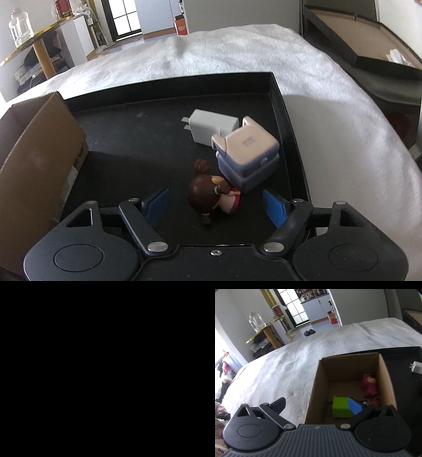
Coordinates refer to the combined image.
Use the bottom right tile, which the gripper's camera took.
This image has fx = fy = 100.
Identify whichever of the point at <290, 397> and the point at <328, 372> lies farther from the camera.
point at <290, 397>

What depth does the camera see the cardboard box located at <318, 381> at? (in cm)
21.7

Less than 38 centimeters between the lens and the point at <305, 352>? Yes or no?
no

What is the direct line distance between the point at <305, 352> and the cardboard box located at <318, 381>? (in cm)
37.8

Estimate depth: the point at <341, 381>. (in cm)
28.5

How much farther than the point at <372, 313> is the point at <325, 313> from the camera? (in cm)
116.8

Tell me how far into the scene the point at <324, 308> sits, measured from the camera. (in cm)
221.8

